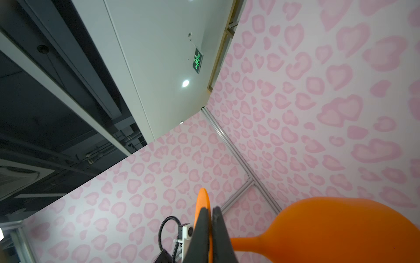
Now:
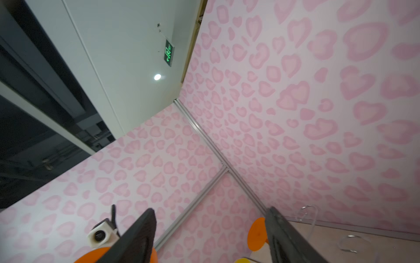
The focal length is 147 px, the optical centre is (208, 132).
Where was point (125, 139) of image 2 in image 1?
[155, 144]
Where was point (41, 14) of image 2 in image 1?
[94, 32]
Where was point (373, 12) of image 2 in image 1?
out of view
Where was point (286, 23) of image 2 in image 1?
[335, 31]
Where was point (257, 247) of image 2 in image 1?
out of view
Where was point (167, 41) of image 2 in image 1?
[197, 49]
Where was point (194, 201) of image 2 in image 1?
hidden
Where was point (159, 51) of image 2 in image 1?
[189, 59]
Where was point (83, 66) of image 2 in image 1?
[122, 74]
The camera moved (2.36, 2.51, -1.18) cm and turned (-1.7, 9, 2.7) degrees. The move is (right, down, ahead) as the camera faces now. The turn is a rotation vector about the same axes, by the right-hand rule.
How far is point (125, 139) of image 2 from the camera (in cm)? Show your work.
Same point in image 1: (155, 144)
Lens distortion: small
With the camera's turn undone = (155, 144) rotated by (1.7, -9, -2.7) degrees = (128, 144)
Parallax in y = 144 − 139 = 5 px, too small to triangulate
Depth ≈ 85.7 cm
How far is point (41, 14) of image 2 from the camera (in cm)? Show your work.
Same point in image 1: (94, 32)
Lens distortion: small, but non-square pixels can throw off triangulation
Depth ≈ 110.4 cm
